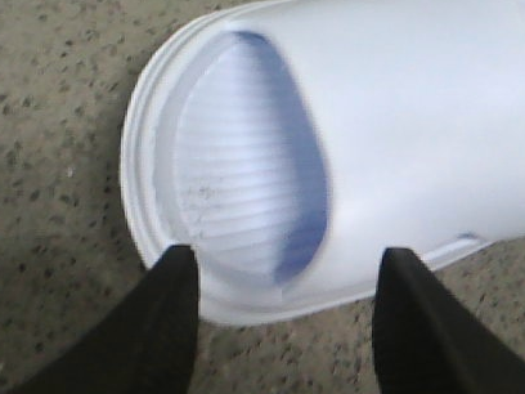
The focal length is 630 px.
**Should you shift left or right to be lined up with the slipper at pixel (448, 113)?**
right

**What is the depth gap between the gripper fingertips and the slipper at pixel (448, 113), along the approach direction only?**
~6.9 centimetres

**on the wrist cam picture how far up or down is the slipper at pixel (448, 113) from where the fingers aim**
up 0.8 centimetres

